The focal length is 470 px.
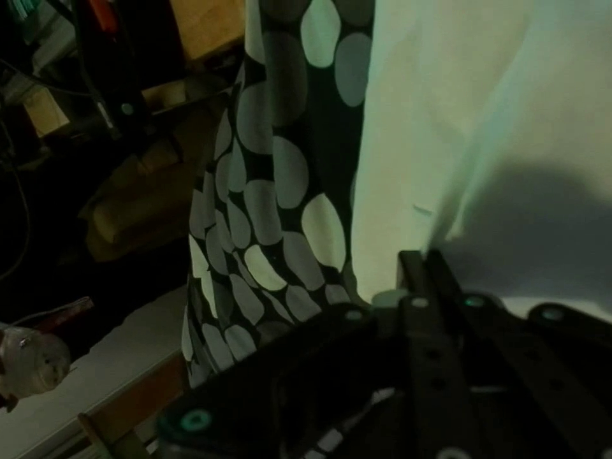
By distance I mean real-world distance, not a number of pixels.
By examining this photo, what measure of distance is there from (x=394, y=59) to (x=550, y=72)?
6.1cm

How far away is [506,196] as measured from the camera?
0.150m

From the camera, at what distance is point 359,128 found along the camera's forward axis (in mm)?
220

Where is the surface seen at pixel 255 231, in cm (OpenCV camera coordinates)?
(-3.5, 0.1, 32.8)

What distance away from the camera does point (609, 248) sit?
137 millimetres

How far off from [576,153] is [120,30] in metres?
0.294

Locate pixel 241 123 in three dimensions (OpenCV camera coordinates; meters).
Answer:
(-0.039, -0.066, 0.294)

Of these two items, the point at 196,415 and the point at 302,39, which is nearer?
the point at 196,415

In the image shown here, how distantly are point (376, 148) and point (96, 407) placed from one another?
105.4cm

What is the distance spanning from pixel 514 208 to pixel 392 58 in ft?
0.240

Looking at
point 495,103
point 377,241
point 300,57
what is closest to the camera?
point 495,103

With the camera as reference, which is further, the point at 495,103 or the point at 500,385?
the point at 495,103

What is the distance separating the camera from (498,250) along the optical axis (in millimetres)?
158

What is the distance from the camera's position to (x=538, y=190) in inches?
5.64

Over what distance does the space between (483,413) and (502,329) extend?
0.029 m

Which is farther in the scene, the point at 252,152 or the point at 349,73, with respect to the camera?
the point at 252,152

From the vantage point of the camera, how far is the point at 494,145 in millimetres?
148

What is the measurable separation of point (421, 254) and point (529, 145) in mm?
49

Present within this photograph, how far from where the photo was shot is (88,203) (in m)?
1.379

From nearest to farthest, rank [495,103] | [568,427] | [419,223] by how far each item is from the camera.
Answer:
[568,427] → [495,103] → [419,223]

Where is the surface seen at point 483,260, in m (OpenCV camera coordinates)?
(0.063, 0.011, 0.163)

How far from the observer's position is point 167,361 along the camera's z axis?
109.1cm

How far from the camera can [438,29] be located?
15.4cm
